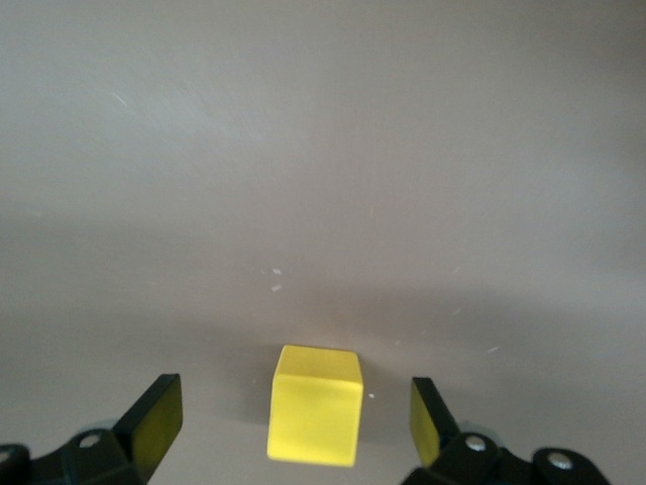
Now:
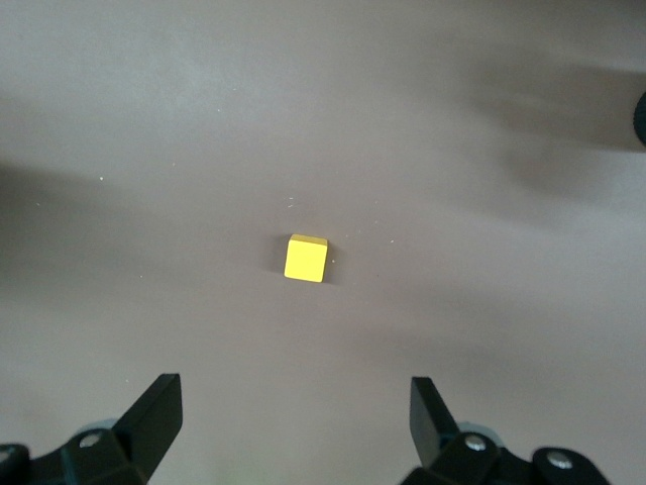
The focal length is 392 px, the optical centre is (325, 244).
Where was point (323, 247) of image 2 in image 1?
[351, 388]
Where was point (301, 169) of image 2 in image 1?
[291, 205]
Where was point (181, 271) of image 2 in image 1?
[51, 428]
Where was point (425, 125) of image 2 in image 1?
[554, 99]
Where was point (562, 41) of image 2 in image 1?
out of view
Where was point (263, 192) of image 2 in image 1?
[214, 258]
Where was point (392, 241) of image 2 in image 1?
[492, 349]
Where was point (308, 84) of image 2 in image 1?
[298, 25]
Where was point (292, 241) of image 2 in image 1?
[276, 378]
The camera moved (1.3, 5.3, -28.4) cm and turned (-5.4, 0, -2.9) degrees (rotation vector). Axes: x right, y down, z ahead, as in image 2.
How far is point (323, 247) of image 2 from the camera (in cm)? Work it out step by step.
In image 1: (351, 388)
Lens distortion: small
Corrected for the turn = (351, 388) rotated by (5.4, 0, 2.9) degrees = (344, 348)
Shift in y = 348 − 247 = 101 px
Pixels from centre = 348 − 244 = 104 px
Depth = (focal length × move down − pixels from centre × move ahead) / shift = (392 × 5.3 − 104 × (-28.4)) / 101 = (2077.6 − (-2953.6)) / 101 = 5031.2 / 101 = 49.8 cm
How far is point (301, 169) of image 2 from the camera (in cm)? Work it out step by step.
In image 1: (291, 205)
Lens distortion: small
Corrected for the turn = (291, 205) rotated by (5.4, 0, 2.9) degrees = (294, 166)
Shift in x = 294 − 301 = -7 px, too small to triangulate
Depth by eye ≈ 52.7 cm
